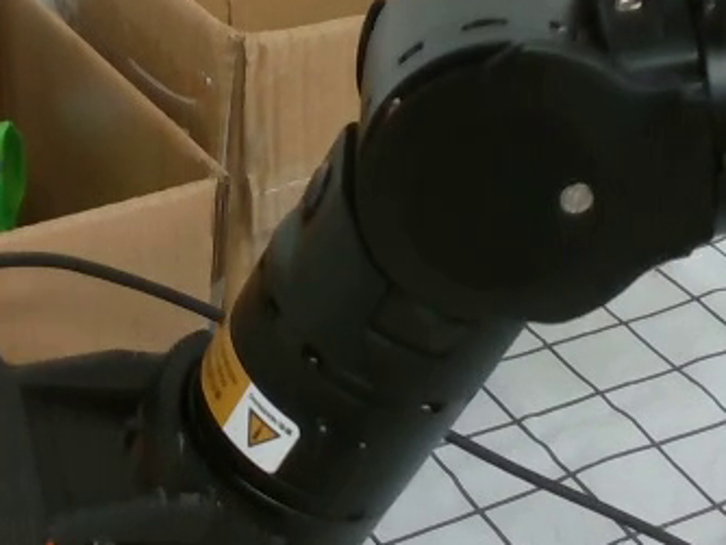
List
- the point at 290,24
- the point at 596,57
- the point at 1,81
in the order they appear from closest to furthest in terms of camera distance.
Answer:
the point at 596,57 < the point at 1,81 < the point at 290,24

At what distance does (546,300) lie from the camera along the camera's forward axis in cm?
24.3

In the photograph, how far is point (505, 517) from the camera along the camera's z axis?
54.5cm

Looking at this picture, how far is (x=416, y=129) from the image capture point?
0.229 m

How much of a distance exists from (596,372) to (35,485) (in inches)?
15.83

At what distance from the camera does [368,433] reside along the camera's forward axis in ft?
0.895

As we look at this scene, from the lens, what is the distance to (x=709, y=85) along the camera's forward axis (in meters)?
0.228

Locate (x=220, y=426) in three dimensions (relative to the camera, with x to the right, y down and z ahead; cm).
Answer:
(-3.1, 3.4, 28.4)

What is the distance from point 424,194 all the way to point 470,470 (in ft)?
1.145

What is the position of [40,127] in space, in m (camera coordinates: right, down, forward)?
(-0.141, -0.064, 0.573)

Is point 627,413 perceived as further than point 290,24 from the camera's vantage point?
No

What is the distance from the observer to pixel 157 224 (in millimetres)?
449

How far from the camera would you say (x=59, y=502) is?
0.286 metres

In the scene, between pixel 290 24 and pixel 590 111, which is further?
pixel 290 24

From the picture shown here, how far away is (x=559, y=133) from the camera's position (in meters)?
0.227

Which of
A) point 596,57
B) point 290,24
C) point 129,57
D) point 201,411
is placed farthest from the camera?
point 290,24

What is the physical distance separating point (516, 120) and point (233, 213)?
0.293 m

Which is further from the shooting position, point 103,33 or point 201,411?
point 103,33

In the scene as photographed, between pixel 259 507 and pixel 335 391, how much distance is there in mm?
37

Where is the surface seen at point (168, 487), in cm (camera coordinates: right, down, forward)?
(-4.3, 4.8, 29.1)

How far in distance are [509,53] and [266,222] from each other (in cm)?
30.2

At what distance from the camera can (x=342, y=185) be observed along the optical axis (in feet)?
0.816

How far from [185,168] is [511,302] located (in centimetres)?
25.0
